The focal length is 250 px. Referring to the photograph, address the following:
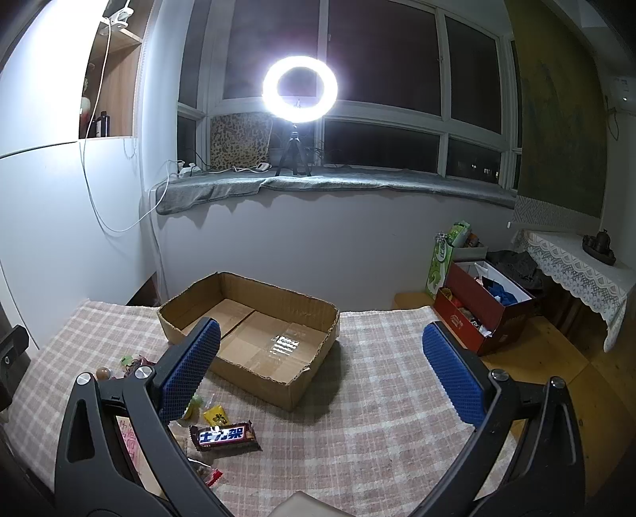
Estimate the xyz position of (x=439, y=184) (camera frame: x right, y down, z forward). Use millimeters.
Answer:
(510, -285, 933)

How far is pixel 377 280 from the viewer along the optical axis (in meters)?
0.937

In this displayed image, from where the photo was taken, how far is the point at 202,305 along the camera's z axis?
420 millimetres

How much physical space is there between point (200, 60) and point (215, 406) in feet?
5.685

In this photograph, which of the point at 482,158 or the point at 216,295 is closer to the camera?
the point at 216,295

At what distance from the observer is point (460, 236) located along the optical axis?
32.18 inches

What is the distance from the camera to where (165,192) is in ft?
2.354

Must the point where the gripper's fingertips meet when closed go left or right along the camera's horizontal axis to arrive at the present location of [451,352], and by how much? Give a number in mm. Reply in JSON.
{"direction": "right", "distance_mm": 51}

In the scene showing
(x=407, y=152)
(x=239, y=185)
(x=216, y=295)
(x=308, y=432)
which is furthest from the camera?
(x=407, y=152)

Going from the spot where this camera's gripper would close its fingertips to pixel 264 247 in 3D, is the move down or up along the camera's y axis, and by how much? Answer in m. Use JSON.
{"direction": "up", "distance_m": 0.049}

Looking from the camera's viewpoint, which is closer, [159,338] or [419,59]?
[159,338]

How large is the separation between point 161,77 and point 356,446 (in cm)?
122.0

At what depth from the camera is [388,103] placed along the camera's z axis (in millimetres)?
1361

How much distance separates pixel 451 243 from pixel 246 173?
0.880 m

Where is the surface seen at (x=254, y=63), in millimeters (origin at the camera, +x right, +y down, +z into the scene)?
(-411, -1192, 1173)

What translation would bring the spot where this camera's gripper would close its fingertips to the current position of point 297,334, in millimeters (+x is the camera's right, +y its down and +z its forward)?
(-37, 100, 257)

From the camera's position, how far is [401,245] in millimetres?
891

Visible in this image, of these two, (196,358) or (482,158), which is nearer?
(196,358)

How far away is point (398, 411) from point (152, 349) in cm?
39.1

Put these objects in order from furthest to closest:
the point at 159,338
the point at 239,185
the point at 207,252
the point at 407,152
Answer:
the point at 407,152 > the point at 207,252 > the point at 239,185 > the point at 159,338

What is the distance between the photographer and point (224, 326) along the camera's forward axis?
393 mm

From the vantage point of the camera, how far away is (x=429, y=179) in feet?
3.819

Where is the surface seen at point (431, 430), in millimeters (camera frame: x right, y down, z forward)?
(137, 220, 218)

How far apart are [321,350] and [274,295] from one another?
162 millimetres

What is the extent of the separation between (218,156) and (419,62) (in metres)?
1.526

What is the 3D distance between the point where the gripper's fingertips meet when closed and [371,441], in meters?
0.211

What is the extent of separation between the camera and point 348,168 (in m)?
1.431
